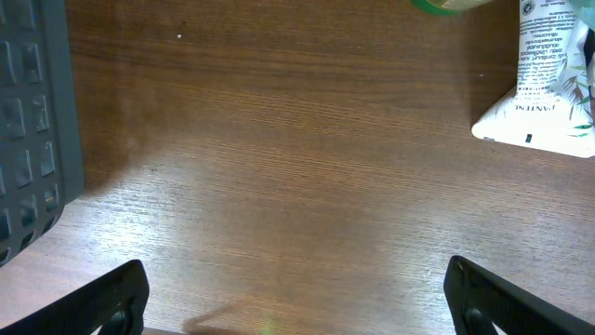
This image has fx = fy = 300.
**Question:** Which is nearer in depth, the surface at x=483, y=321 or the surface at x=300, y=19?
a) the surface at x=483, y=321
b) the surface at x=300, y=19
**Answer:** a

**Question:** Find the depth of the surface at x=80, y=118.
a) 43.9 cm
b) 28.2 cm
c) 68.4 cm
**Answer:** b

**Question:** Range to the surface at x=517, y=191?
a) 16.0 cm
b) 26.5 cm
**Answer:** b

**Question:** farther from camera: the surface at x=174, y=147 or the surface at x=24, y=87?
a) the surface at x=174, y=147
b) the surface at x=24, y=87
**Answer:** a

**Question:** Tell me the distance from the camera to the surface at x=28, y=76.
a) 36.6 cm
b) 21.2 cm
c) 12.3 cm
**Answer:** b

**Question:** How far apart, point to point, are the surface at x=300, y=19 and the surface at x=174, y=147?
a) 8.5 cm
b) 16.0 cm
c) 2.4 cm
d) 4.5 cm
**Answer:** b

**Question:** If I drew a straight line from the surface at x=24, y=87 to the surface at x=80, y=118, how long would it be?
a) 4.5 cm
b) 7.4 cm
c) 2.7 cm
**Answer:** b

